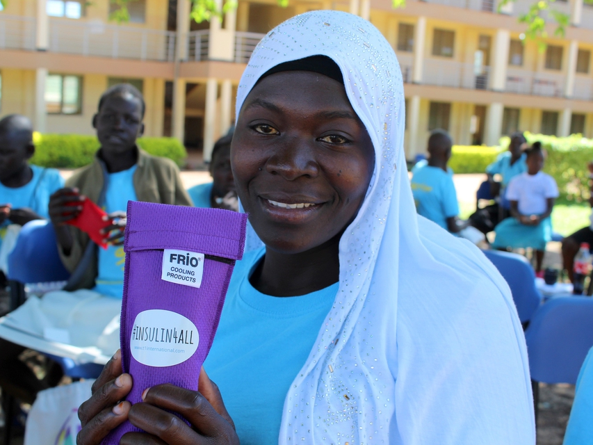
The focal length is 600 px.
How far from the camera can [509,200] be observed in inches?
296

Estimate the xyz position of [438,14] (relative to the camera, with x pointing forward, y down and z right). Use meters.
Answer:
(22.07, -7.59, 5.18)

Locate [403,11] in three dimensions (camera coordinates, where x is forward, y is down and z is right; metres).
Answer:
(21.54, -7.53, 3.82)

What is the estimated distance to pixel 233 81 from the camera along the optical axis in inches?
751

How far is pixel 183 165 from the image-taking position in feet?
59.9

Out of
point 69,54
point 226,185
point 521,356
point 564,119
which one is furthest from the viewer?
point 564,119

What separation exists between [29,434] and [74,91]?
1872cm

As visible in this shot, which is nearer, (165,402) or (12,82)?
(165,402)

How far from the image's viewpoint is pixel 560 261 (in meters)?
8.78

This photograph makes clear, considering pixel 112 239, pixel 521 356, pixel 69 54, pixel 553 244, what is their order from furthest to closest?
pixel 69 54
pixel 553 244
pixel 112 239
pixel 521 356

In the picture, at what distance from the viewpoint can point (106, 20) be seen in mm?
18907

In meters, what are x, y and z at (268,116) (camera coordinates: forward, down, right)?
(1.35, -0.24, -0.06)

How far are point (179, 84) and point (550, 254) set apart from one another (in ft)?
45.8

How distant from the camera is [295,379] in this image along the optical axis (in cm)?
128

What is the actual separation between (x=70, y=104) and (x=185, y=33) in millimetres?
4401

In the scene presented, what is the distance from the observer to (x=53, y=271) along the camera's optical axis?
362 centimetres

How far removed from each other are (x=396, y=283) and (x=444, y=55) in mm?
24753

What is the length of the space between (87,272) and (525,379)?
2.80m

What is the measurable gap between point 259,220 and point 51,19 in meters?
19.6

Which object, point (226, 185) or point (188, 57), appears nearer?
point (226, 185)

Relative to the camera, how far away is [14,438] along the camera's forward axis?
3503 mm

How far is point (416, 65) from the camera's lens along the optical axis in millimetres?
22242

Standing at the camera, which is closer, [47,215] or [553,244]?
[47,215]
